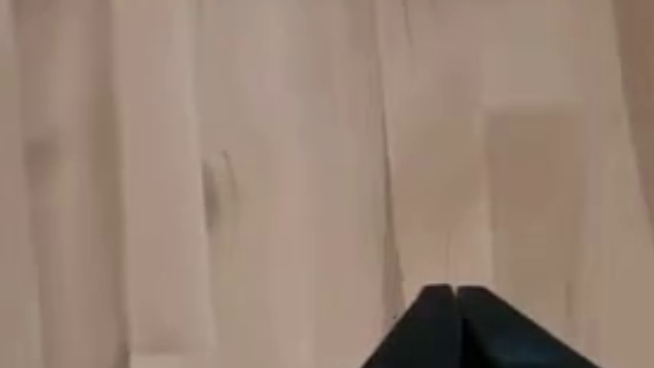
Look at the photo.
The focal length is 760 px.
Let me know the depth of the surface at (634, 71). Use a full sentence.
The z-distance from the camera to the surface at (634, 71) is 34.7 cm.
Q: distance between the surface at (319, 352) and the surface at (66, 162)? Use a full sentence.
Taking depth into account, the surface at (319, 352) and the surface at (66, 162) are 15.8 cm apart.
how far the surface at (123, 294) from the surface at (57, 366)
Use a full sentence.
A straight line from the surface at (123, 294) to the surface at (57, 366) would be 5.1 cm long.
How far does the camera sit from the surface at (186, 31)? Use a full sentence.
The estimated depth of the surface at (186, 31) from the camera is 38.1 cm.
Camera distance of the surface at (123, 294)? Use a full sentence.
The z-distance from the camera to the surface at (123, 294) is 38.8 cm.
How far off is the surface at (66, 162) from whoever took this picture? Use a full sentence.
From where the picture was taken, the surface at (66, 162) is about 39.2 cm away.
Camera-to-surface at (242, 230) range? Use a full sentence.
By my estimate, the surface at (242, 230) is 37.8 cm from the camera.
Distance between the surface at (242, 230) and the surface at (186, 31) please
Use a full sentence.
From the surface at (242, 230) to the surface at (186, 31) it is 10.2 cm.
